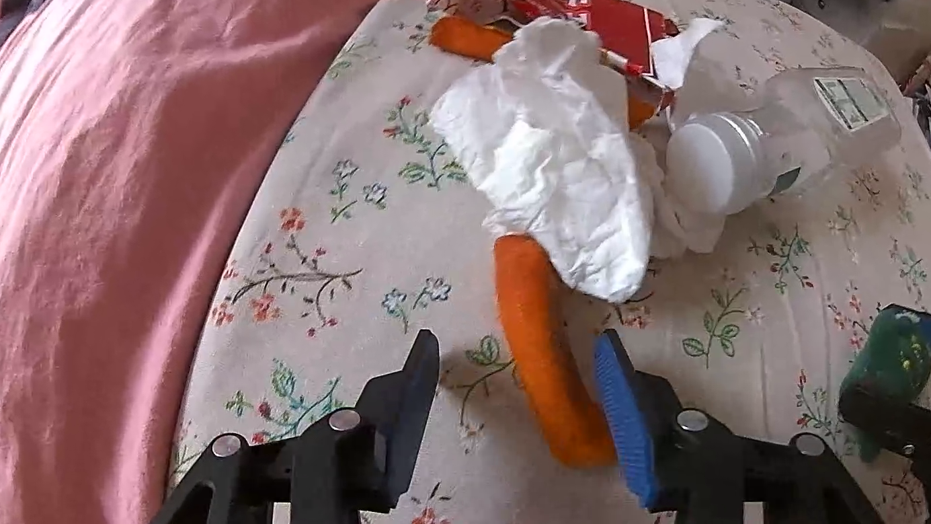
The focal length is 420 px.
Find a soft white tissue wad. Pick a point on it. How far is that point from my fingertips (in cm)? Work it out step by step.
Where the fingertips would meet: pixel (513, 344), depth ≈ 13.1 cm
Soft white tissue wad: pixel (537, 131), depth ≈ 11.5 cm
Forward = object depth - fingertip depth = 11.5 - 13.1 = -1.6 cm
Right of the fingertips ≈ 0.7 cm
Down from the fingertips ≈ -6.4 cm
Straight-line distance = √(forward² + right² + down²) = √((-1.6)² + 0.7² + (-6.4)²) = 6.6 cm
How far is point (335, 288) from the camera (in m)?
0.134
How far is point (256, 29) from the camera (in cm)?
16.4
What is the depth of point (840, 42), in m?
0.299
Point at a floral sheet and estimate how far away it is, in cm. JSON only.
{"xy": [361, 243], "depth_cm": 14.4}
